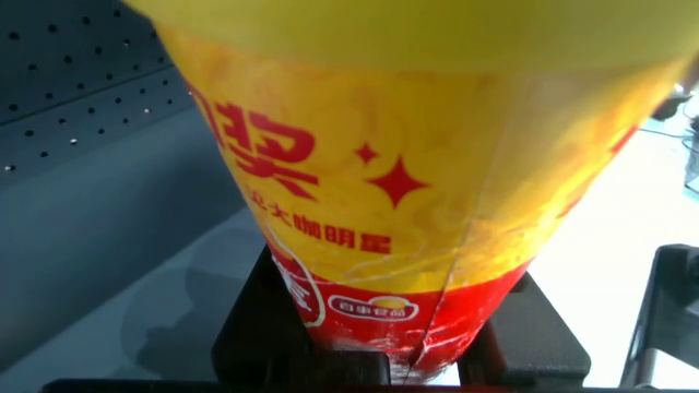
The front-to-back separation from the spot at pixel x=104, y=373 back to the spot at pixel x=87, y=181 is 8.7 centimeters.
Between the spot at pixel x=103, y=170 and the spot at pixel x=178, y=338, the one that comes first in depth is the spot at pixel x=178, y=338.
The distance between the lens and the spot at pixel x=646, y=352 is 28.7 centimeters.
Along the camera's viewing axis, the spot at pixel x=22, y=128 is 27.1 centimeters out.
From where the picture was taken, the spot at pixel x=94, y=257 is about 25.9 centimeters away.
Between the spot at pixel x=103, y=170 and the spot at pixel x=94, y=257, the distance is 8.9 centimeters.
